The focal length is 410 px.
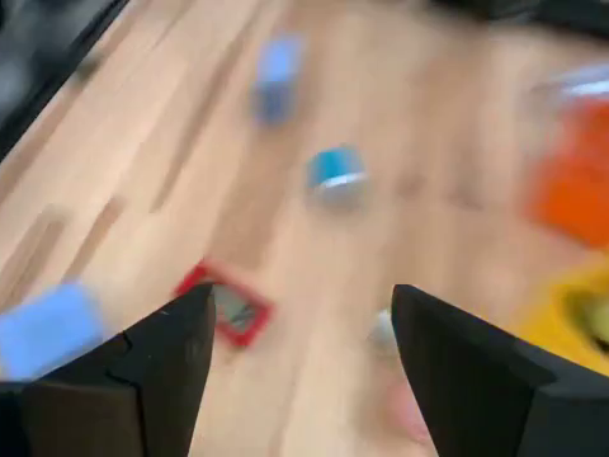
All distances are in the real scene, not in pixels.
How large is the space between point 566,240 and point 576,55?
265mm

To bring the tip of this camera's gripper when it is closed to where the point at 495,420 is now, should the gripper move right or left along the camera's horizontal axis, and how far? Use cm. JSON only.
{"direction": "right", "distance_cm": 3.0}

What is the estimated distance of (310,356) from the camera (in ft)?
0.915

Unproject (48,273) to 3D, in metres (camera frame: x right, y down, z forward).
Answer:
(-0.181, 0.032, 0.275)

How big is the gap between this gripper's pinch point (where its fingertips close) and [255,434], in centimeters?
17.8

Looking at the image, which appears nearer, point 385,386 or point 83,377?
point 83,377

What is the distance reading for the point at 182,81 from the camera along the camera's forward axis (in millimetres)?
386

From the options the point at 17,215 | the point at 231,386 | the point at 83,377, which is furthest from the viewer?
the point at 17,215

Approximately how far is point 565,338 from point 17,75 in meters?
0.512

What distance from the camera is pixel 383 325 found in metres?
0.286

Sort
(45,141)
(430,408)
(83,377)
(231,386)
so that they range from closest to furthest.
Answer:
(83,377) → (430,408) → (231,386) → (45,141)

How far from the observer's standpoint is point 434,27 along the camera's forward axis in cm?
48.9

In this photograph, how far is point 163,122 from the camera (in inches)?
14.10

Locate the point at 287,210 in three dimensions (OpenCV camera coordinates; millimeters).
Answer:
(-15, -15, 333)

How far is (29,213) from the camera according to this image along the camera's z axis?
29.5 cm

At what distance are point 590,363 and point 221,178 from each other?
0.909 ft

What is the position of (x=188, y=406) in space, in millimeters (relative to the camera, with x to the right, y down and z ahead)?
(-23, 36, 81)

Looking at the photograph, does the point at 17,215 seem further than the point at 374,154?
No

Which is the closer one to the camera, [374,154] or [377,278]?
[377,278]

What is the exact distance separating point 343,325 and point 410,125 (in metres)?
0.213

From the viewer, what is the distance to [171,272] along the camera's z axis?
0.955 feet

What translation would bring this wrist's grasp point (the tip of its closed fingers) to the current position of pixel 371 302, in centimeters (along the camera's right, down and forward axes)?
(4.7, 3.4, 19.6)

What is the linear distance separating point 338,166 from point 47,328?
230mm

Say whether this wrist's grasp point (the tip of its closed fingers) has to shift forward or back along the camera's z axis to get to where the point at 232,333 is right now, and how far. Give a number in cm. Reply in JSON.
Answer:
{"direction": "forward", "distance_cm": 15.8}

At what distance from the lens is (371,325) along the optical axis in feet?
0.975

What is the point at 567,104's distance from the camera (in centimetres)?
44.0

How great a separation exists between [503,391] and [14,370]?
25.3 cm
